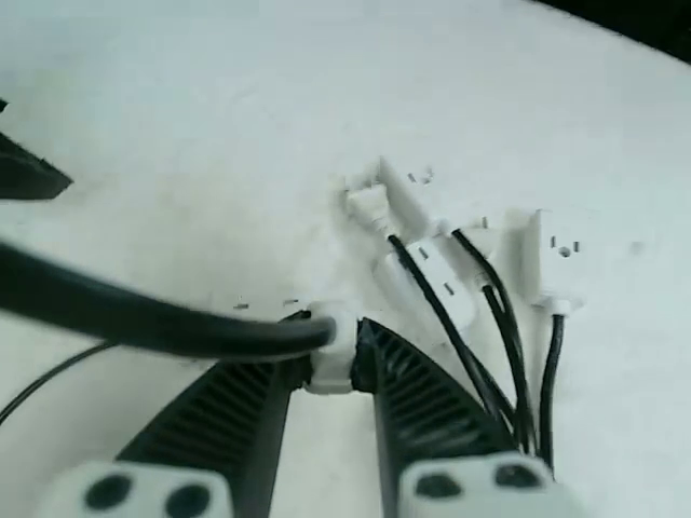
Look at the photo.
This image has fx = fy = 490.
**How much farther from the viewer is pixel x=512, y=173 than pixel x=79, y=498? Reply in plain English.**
By about 217 mm.

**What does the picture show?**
A black gripper holds a white cable end above a white surface, with white power outlets and black cords nearby.

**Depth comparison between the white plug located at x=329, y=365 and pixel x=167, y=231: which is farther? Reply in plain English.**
That would be pixel x=167, y=231.

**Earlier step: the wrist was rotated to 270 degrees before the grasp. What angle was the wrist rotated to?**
The wrist was rotated to 270 degrees.

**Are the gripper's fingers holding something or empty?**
They are closed around a white piece on a black cable.

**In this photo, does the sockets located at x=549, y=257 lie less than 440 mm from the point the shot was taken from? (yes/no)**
Yes.

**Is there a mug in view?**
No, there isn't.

